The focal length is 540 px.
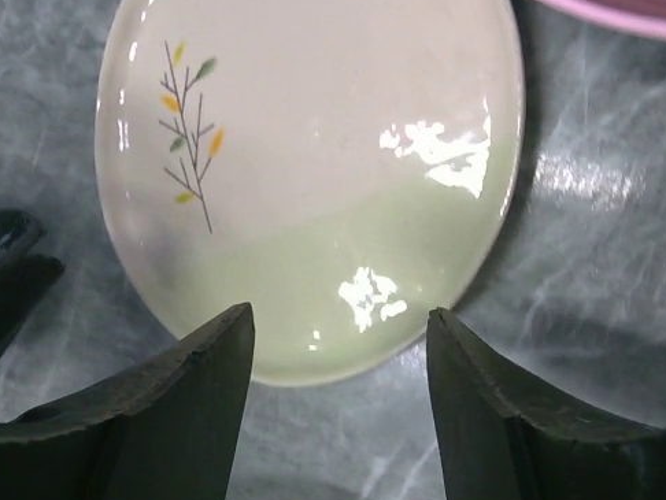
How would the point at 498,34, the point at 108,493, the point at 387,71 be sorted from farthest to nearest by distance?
the point at 387,71
the point at 498,34
the point at 108,493

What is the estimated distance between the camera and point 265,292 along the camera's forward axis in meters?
0.237

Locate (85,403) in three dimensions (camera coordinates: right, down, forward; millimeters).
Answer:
(-37, 23, 82)

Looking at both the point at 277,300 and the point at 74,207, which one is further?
the point at 74,207

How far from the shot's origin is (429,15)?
188 millimetres

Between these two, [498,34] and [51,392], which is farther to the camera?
[51,392]

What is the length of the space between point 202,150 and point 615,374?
192 mm

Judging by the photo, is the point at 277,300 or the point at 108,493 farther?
the point at 277,300

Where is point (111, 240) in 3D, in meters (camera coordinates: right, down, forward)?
(-0.110, -0.005, 0.273)

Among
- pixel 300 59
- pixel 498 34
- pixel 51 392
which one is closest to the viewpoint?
pixel 498 34

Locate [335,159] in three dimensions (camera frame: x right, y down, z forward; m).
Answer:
(0.001, -0.036, 0.213)

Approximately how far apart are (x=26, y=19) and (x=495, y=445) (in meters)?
0.368

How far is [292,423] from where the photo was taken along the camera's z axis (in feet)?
0.786

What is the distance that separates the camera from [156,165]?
265 mm

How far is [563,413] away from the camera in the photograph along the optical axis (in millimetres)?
75

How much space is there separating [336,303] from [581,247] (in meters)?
0.094

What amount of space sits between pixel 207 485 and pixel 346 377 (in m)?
0.109

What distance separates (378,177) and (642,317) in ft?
0.333

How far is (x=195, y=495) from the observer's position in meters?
0.099

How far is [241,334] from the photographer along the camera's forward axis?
13.6cm

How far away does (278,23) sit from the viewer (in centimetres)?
22.6

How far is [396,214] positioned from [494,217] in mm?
38

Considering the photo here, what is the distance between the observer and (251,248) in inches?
9.43
